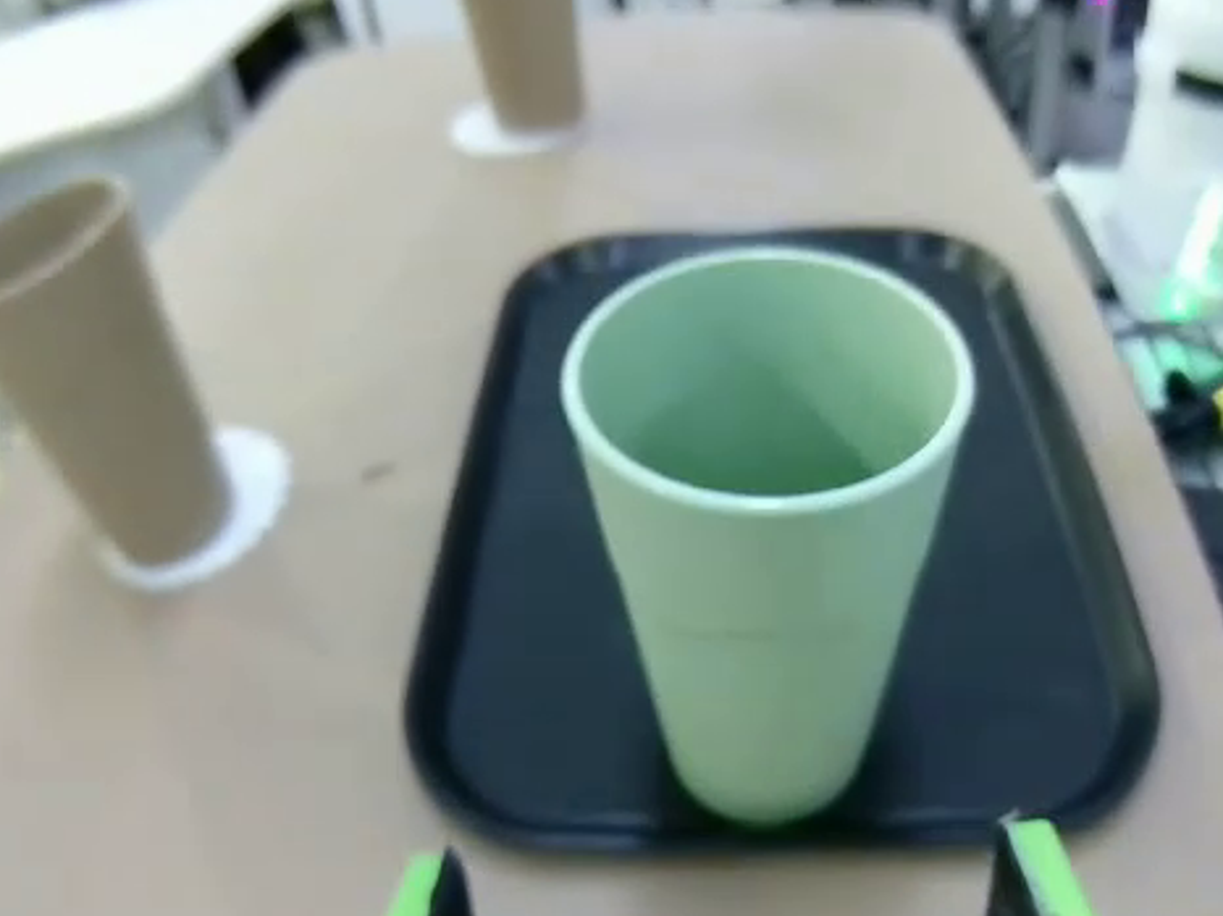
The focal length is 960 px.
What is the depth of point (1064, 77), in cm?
228.0
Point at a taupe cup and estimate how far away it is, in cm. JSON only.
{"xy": [53, 300], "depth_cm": 27.5}
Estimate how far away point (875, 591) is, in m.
0.20
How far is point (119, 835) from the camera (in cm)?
30.8
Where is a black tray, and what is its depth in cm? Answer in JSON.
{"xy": [1022, 707], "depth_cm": 31.6}
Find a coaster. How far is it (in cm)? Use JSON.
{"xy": [258, 463], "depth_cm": 42.7}
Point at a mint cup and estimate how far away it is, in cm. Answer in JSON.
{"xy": [765, 400], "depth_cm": 25.0}
